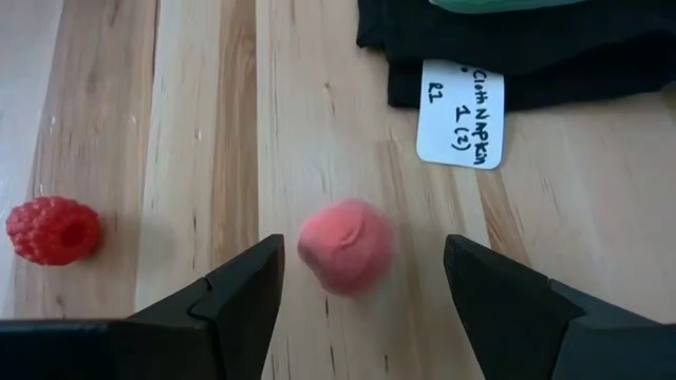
To reach the white label, which way would the red raspberry need to slide across the image, right or left? Format: JSON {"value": "right"}
In the image, should the red raspberry move up or down to reach the white label? Format: JSON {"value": "up"}
Would the fingertips end up short of the white label if the gripper moved forward exactly 3 centimetres? Format: JSON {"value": true}
